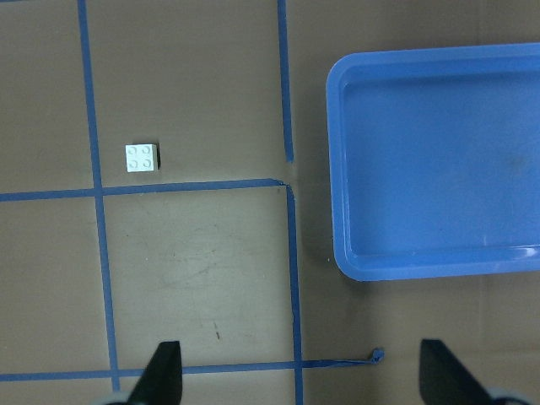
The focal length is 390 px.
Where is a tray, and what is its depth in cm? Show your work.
Pixel: (434, 128)
Edges: (432, 49), (443, 275)
Span in the image = sqrt((443 - 432)**2 + (275 - 49)**2) = 226 px
Actual span ~ 26.2 cm
Depth = focal length * actual span / span in the image = 390 * 26.2 / 226 = 45.2 cm
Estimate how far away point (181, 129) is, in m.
0.49
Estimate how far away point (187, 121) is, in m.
0.49
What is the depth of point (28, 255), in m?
0.50
